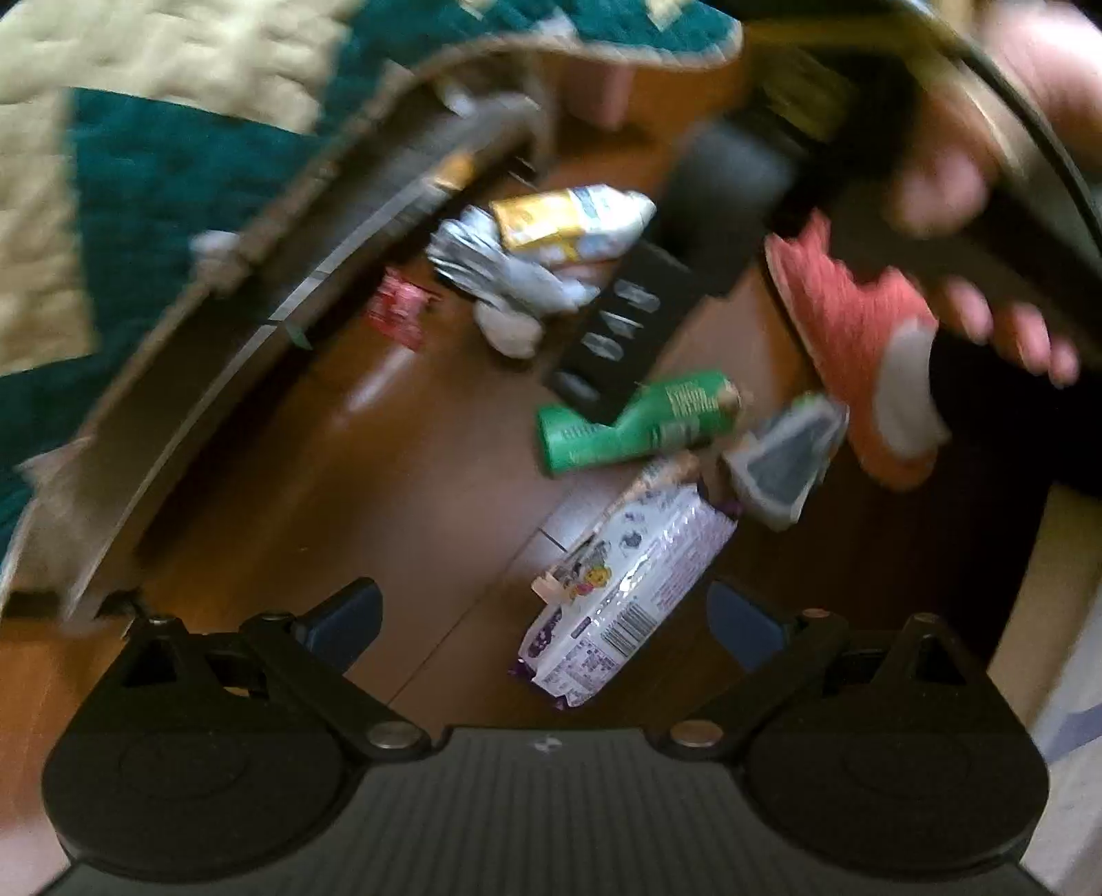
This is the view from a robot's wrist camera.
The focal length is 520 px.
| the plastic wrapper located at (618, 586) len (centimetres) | 16.2 |
